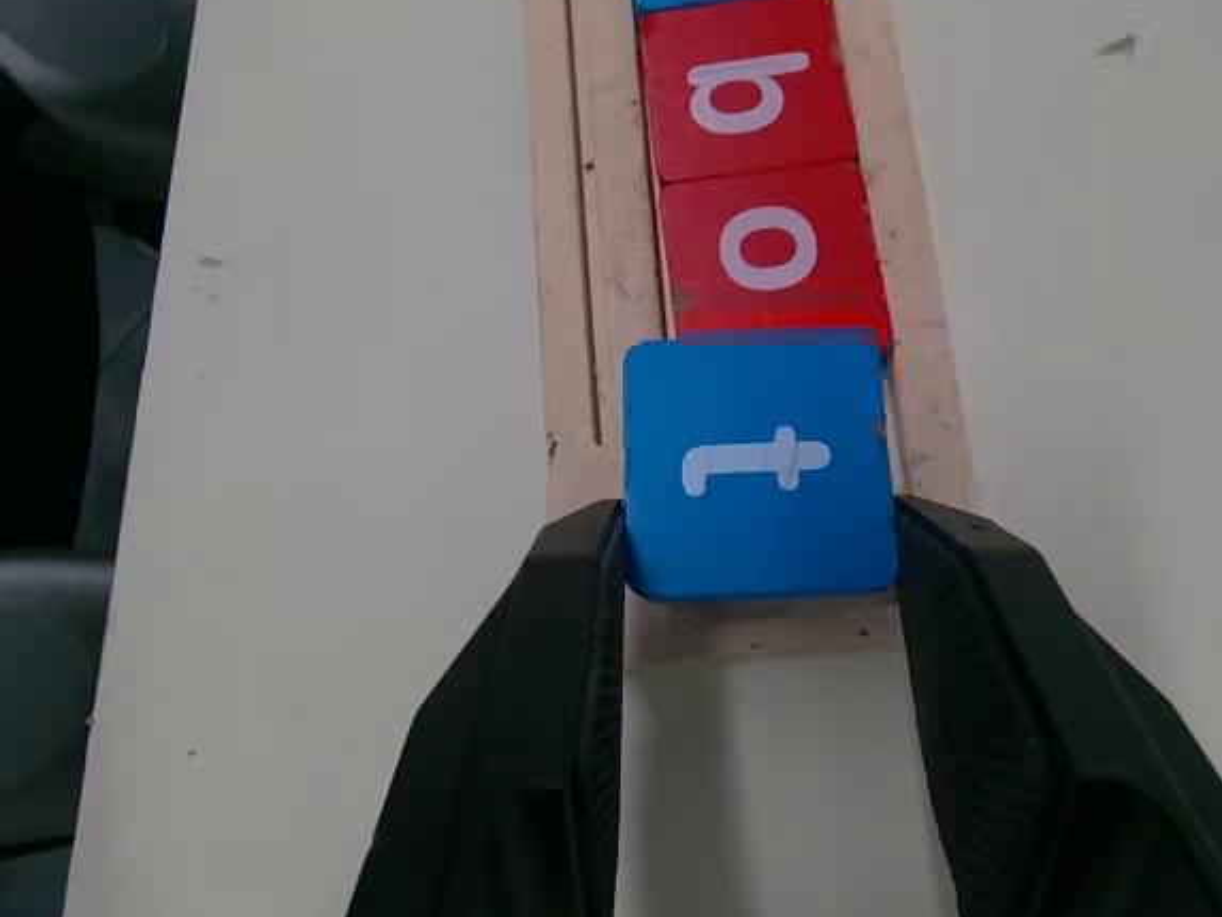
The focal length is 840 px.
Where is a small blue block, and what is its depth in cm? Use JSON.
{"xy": [756, 442], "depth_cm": 9.9}
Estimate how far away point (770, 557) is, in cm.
9.6
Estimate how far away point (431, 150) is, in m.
0.147
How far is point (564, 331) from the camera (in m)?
0.136
